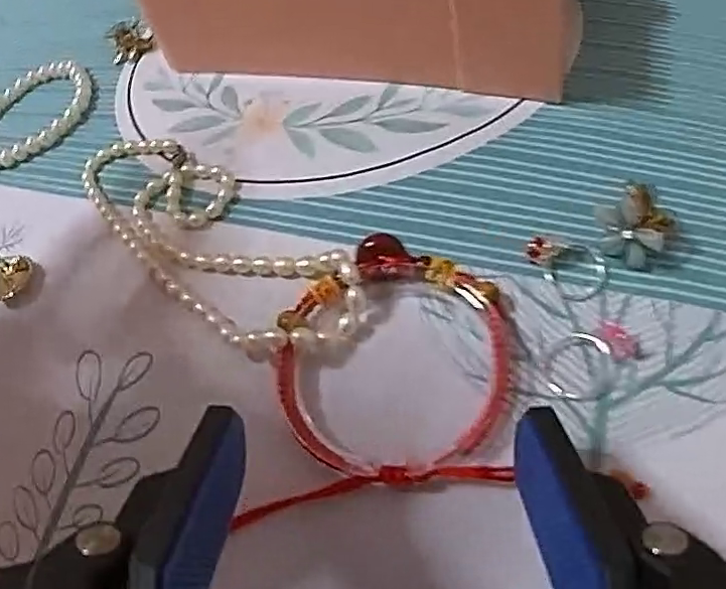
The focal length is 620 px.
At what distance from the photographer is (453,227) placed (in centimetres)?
17.7

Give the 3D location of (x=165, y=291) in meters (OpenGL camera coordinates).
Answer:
(-0.060, 0.000, -0.183)

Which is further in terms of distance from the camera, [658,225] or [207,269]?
[207,269]

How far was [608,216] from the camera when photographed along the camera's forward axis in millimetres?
166

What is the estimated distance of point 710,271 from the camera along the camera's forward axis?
0.152 m

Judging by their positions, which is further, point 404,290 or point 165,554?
point 404,290

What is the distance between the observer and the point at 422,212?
18.1 cm

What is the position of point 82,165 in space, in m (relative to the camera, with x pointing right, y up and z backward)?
(-0.114, 0.051, -0.227)

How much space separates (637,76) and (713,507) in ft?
0.499

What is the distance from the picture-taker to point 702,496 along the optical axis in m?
0.122

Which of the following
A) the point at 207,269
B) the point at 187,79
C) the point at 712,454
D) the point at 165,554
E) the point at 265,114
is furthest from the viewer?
the point at 187,79

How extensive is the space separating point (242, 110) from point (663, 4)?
18.2 cm

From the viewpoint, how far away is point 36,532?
5.76 inches

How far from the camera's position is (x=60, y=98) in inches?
10.26

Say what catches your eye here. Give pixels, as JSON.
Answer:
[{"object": "red cord bracelet", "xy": [398, 371]}]

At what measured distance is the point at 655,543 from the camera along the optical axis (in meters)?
0.074

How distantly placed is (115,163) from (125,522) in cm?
17.5

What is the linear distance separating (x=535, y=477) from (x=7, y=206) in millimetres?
225
